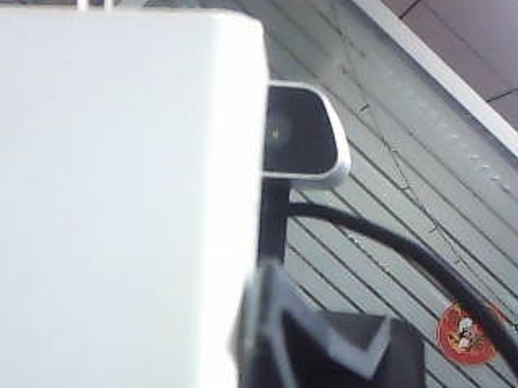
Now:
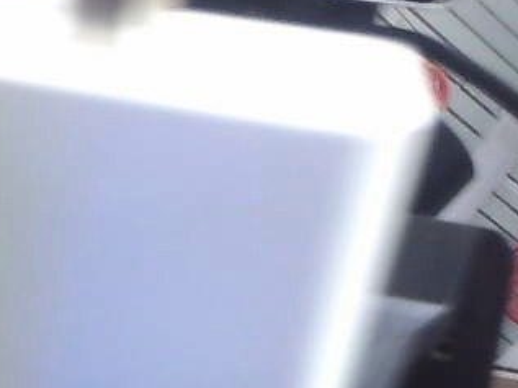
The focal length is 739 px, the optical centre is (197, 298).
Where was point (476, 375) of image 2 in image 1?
moved
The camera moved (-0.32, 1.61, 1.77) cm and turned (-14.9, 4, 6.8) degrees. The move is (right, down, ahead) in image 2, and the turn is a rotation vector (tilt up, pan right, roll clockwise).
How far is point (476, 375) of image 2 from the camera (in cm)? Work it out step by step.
Same point in image 1: it moved, so can't triangulate
Depth ≈ 13.7 cm
